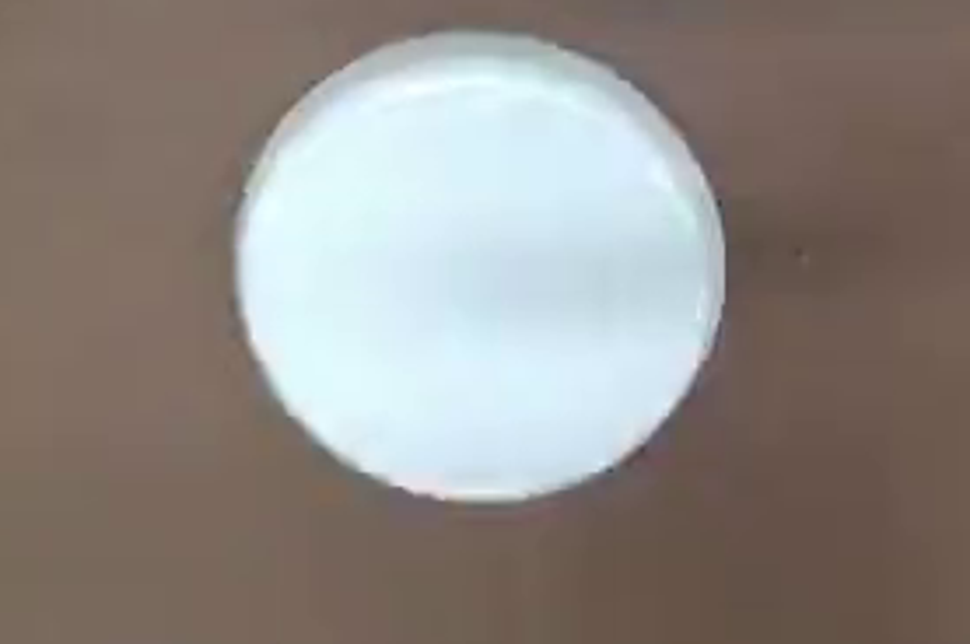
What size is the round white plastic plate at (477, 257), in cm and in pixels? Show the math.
Actual size ~ 17.9 cm
Edge pixels: (236, 267), (723, 267)
Size in pixels = 723 - 236 = 487 px
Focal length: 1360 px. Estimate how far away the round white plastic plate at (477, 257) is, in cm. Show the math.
Depth = focal length * actual size / size in pixels = 1360 * 17.9 / 487 = 50.0 cm
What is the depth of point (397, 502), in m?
0.551
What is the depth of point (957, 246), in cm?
50.9
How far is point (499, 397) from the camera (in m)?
0.507
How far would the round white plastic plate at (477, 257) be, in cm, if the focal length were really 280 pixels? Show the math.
Depth = focal length * actual size / size in pixels = 280 * 17.9 / 487 = 10.3 cm
